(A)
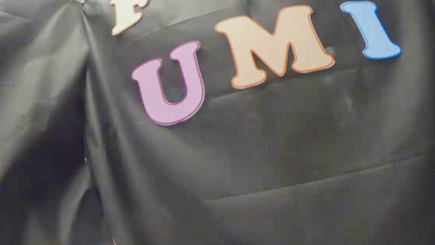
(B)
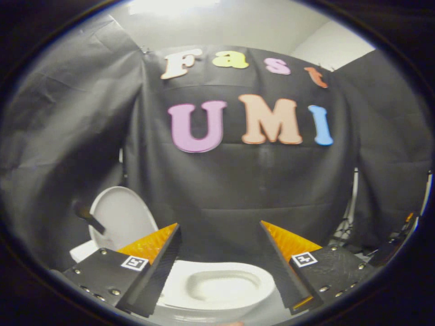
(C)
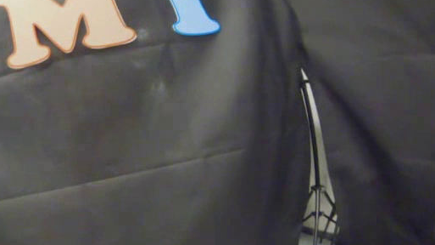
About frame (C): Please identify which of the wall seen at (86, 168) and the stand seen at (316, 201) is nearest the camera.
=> The wall.
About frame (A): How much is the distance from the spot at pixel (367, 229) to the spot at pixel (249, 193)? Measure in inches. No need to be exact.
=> Approximately 17 inches.
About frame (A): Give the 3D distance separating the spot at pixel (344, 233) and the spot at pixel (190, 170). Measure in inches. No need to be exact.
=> Approximately 23 inches.
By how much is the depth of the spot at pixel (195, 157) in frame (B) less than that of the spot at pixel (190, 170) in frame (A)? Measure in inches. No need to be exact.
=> 5 inches.
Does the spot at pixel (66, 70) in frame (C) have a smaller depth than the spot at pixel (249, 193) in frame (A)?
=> Yep.
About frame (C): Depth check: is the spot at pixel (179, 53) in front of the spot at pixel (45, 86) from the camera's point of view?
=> Nope.
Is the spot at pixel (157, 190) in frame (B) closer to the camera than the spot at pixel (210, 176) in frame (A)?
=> Yep.
